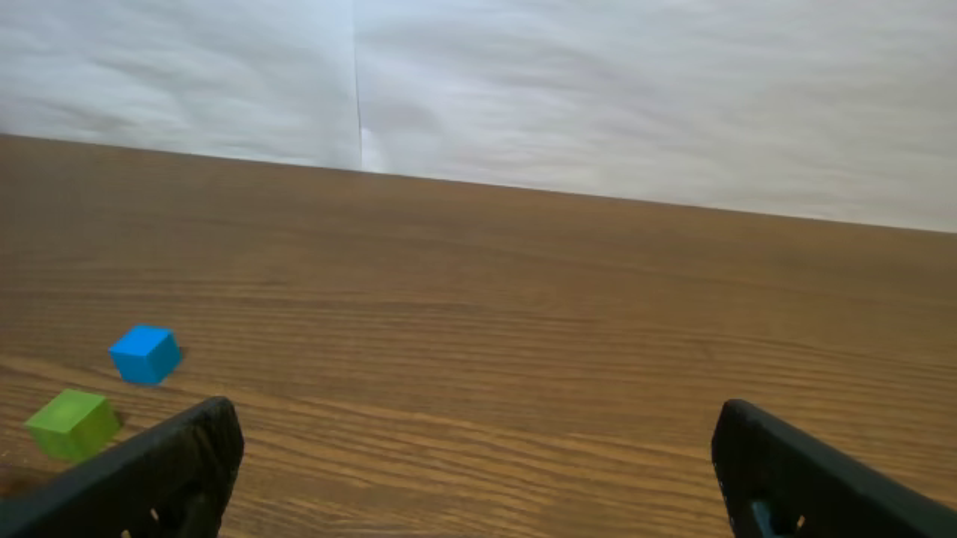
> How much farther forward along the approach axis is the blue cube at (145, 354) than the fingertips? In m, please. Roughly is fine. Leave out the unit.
0.17
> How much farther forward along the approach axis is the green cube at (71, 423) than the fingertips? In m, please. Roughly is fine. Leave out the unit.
0.11
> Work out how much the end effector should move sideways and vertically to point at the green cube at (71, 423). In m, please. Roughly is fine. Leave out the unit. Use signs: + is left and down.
+0.22, +0.12
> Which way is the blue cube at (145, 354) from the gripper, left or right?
left
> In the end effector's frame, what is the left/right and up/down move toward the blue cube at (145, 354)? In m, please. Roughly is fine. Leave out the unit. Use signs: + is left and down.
+0.22, +0.12
